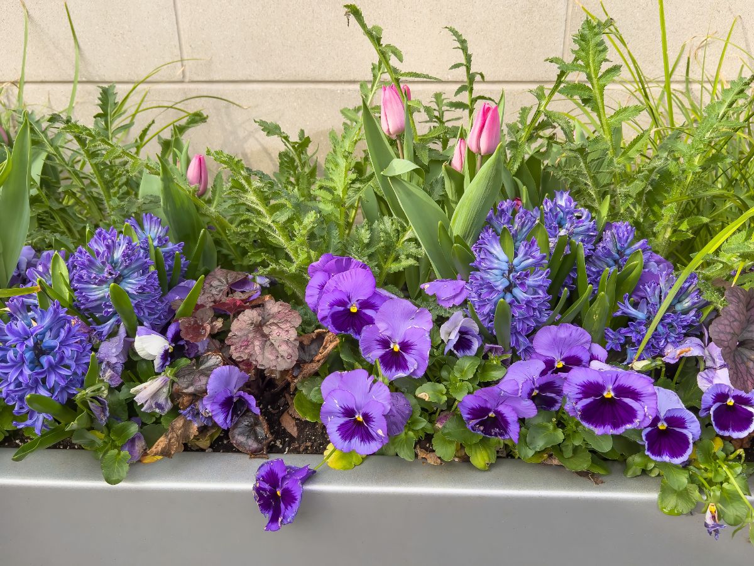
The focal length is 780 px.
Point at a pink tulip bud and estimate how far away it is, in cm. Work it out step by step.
Pixel: (392, 112)
Edges: (389, 85), (394, 136)
Size in the image = √((394 − 389)² + (136 − 85)²) = 51 px
True size ≈ 4.5 cm
Depth = focal length × true size ÷ size in the image = 780 × 4.5 ÷ 51 = 68.8 cm
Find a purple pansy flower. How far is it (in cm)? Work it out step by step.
Pixel: (610, 399)
Edges: (563, 391), (656, 407)
Size in the image = √((656 − 563)² + (407 − 391)²) = 94 px
True size ≈ 7.1 cm
Depth = focal length × true size ÷ size in the image = 780 × 7.1 ÷ 94 = 58.9 cm
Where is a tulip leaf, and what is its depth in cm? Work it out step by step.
Pixel: (381, 159)
Edges: (362, 100), (402, 219)
Size in the image = √((402 − 362)² + (219 − 100)²) = 126 px
True size ≈ 11.0 cm
Depth = focal length × true size ÷ size in the image = 780 × 11.0 ÷ 126 = 68.1 cm
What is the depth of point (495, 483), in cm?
60.5
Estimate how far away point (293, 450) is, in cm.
65.5
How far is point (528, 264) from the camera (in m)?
0.591
